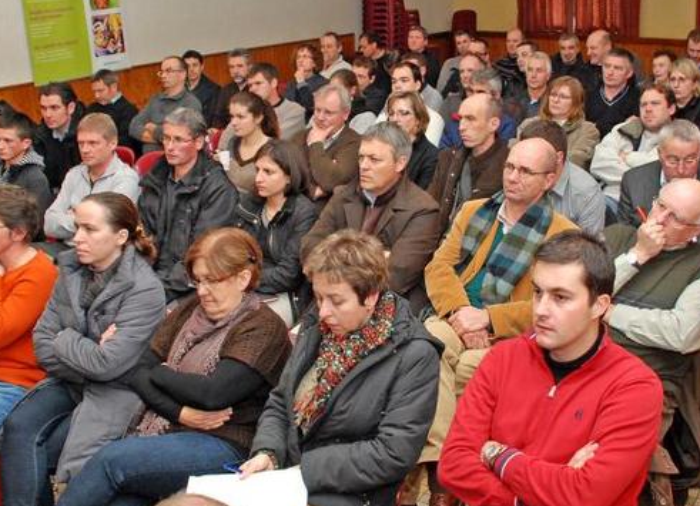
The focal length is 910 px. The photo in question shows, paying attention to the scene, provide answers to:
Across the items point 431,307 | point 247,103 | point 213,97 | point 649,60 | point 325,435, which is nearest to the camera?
point 325,435

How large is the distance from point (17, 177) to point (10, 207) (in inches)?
69.2

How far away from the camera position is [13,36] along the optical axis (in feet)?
26.3

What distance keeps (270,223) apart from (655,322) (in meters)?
1.82

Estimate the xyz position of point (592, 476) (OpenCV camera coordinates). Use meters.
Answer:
(0.55, 0.50, 2.07)

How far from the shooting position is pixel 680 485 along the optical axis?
9.78ft

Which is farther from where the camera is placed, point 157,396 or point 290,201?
point 290,201

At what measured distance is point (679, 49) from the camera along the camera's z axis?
440 inches

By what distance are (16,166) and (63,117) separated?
111 cm

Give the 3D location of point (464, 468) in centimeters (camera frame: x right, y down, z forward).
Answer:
(28, 54, 228)

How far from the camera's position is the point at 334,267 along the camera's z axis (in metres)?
2.54

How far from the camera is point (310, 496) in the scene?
2.41 metres

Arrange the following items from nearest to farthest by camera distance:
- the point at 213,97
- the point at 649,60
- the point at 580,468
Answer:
the point at 580,468 → the point at 213,97 → the point at 649,60

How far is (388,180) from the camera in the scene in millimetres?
3844

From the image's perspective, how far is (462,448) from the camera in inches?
91.5

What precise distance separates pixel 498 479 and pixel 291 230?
2.03 metres

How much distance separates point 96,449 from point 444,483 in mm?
1234

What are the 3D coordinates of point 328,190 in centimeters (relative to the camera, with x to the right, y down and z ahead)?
(-12, -34, 488)

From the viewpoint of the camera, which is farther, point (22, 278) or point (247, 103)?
point (247, 103)

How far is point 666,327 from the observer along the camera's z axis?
287 centimetres

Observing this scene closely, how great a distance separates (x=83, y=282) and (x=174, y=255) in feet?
3.50

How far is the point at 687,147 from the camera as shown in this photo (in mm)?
3975

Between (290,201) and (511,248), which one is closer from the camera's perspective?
(511,248)
